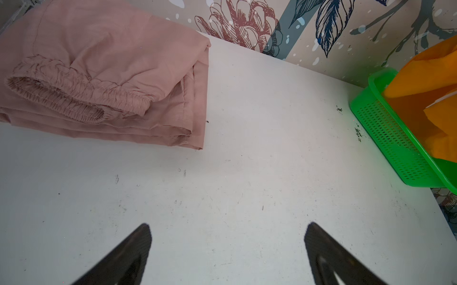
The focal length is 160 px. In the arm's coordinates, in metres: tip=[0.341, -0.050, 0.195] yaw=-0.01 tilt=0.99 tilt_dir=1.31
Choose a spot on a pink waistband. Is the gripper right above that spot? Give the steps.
Pink waistband: at (74, 99)
Where the gripper would land: (183, 229)
Offset right in the image ≈ -0.184 m
Offset up in the image ≈ 0.164 m
Image right, in the arm's axes = (cos(yaw), sin(yaw)) = (cos(-0.01), sin(-0.01)) = (1.000, -0.010)
Image up, in the arm's axes = (-sin(yaw), cos(yaw)) = (0.010, 1.000)
Move = offset right × image right + offset up × image up = -0.184 × (1.000, -0.010) + 0.164 × (0.010, 1.000) = (-0.182, 0.166) m
Target = tip + move = (0.341, -0.050) + (-0.182, 0.166) = (0.159, 0.116) m
Length of the move = √((-0.182)² + 0.166²) = 0.246 m
Lined up (within 0.02 m)? 0.246 ≥ 0.02, so no
